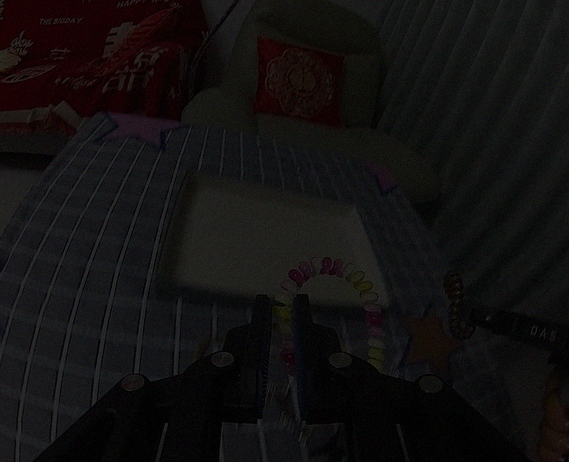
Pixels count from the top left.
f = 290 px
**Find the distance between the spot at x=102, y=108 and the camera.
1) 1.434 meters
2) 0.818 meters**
2

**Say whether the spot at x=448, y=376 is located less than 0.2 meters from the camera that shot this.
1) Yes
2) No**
2

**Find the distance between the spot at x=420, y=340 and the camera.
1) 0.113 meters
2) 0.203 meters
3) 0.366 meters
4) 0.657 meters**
3

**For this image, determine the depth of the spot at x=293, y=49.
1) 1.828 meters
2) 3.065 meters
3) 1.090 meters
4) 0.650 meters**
3

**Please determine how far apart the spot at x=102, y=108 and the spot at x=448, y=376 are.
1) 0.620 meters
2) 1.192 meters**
2

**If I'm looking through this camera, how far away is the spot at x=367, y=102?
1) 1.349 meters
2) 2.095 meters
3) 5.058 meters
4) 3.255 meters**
1

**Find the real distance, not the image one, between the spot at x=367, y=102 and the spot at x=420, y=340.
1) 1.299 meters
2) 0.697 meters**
1

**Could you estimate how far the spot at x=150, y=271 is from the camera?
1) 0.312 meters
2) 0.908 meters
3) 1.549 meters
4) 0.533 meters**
1

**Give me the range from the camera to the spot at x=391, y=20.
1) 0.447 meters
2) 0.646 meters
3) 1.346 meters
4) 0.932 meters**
3

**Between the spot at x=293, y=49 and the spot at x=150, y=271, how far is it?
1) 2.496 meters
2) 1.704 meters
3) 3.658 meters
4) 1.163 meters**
4

